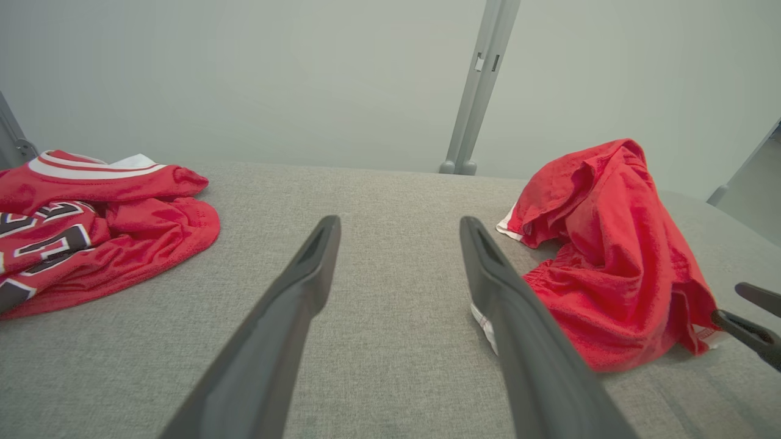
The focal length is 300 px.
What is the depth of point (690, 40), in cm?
62.8
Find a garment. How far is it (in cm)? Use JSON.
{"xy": [611, 261], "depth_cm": 20.4}
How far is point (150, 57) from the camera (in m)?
0.527
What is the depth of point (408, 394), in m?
0.185
